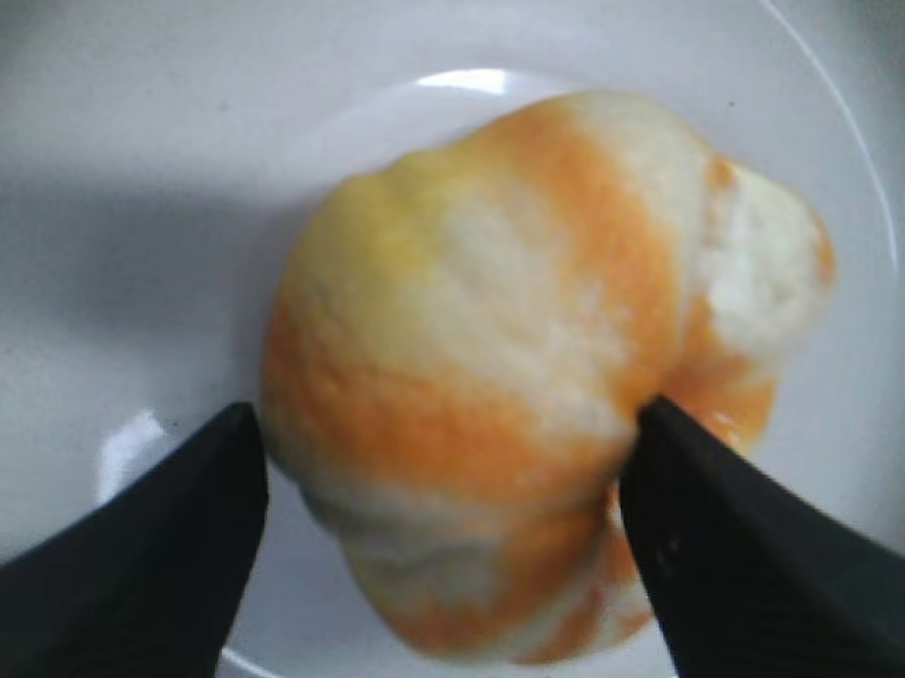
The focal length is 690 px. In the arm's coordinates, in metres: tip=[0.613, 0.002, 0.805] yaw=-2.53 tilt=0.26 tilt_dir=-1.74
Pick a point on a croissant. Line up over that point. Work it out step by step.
Croissant: pixel (509, 353)
Going straight down, the gripper lands at: (448, 458)
Error right in the picture ≈ 0.004 m
Error up in the picture ≈ 0.025 m
Picture right, in the arm's axes = (cos(yaw), sin(yaw)) = (cos(-2.53), sin(-2.53)) = (-0.819, -0.574)
Picture up, in the arm's axes = (-sin(yaw), cos(yaw)) = (0.574, -0.819)
Move = error right × picture right + error up × picture up = 0.004 × (-0.819, -0.574) + 0.025 × (0.574, -0.819) = (0.011, -0.023) m
New position = tip + move = (0.613, 0.002) + (0.011, -0.023) = (0.624, -0.021) m
Length of the move = √(0.011² + (-0.023)²) = 0.025 m
Lined up already (within 0.02 m)? 0.025 ≥ 0.02, so no
